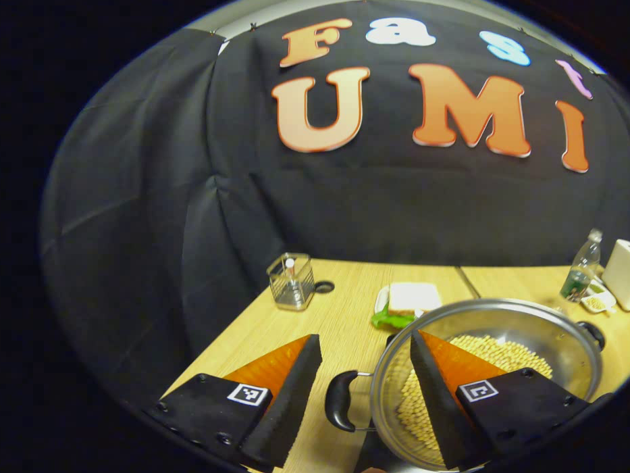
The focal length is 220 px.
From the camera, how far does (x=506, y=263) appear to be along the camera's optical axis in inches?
17.59

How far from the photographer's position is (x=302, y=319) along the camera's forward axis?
0.367 meters

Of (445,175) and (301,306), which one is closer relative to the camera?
(301,306)

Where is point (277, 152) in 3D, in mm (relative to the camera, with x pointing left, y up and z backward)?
(126, 288, -604)

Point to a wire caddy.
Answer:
(290, 281)

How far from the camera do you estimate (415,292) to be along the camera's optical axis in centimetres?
36.2

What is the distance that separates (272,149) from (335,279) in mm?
471

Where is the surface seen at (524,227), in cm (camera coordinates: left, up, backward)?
(-58.4, 3.4, -38.7)

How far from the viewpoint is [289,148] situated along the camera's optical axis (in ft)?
1.907

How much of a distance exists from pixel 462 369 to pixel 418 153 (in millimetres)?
527

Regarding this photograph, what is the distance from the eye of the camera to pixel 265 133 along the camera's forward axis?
59.6 centimetres

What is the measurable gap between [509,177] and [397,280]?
1.440ft

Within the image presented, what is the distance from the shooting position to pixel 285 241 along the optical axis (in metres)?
0.748

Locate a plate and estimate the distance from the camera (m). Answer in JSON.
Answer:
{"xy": [381, 302], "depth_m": 0.385}

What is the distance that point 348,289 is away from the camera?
449mm

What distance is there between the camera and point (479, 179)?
1.335 ft

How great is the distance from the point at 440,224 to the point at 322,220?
34.6 centimetres

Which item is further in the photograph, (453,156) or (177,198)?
(177,198)

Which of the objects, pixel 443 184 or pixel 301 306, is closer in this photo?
pixel 301 306
